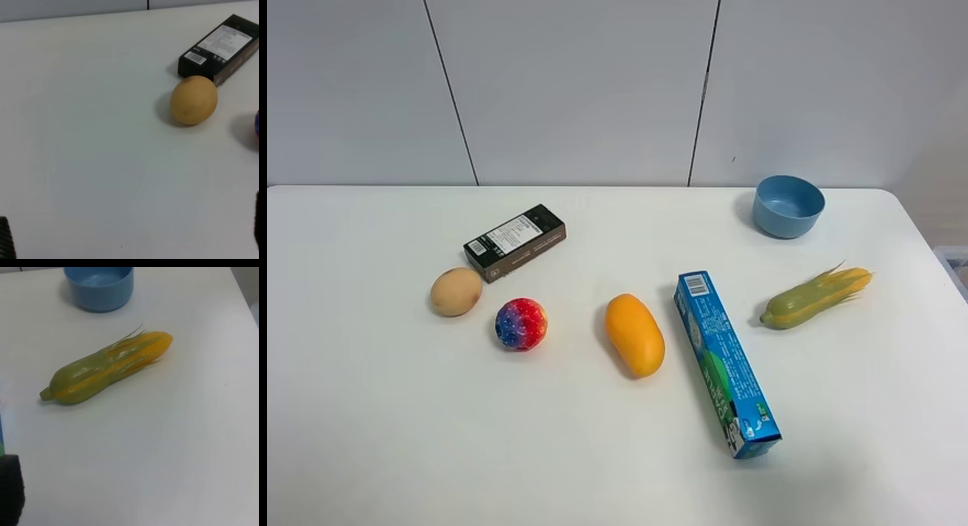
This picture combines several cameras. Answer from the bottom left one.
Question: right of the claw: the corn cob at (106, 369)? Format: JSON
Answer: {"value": false}

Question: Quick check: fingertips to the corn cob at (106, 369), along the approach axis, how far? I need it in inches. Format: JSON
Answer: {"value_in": 12.4}

